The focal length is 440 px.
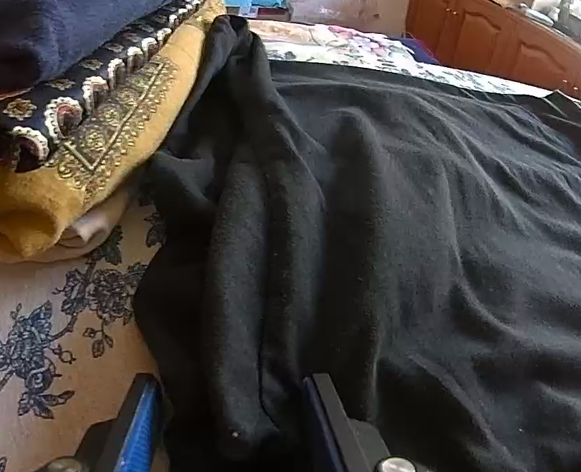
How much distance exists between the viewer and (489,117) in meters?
0.29

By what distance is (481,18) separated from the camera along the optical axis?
160.5 cm

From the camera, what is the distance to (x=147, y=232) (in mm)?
168

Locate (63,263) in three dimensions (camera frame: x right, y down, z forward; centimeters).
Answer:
(-8.6, 1.0, 14.9)

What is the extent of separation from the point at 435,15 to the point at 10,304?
2.25 meters

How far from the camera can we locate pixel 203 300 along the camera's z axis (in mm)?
127

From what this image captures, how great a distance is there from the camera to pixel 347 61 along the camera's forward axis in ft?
3.71

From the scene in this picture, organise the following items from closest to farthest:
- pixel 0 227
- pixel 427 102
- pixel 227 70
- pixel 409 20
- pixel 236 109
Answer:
pixel 0 227
pixel 236 109
pixel 227 70
pixel 427 102
pixel 409 20

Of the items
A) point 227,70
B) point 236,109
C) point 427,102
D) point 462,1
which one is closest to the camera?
point 236,109

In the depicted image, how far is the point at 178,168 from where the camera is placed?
0.16 meters

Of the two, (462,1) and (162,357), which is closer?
(162,357)

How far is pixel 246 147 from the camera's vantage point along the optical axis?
0.18 m

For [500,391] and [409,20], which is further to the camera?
[409,20]

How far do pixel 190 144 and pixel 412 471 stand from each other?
0.542 ft

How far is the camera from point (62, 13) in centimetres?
10.6

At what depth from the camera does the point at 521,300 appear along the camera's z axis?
159 mm

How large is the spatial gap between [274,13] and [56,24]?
1853 mm

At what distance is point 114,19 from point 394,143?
5.50 inches

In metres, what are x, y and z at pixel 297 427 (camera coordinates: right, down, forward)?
(0.003, 0.052, 0.110)

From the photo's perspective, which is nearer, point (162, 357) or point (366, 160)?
point (162, 357)

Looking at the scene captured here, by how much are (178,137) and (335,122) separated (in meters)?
0.08

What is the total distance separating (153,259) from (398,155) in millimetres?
121

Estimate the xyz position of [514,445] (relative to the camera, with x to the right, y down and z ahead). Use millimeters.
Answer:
(76, 66, 117)
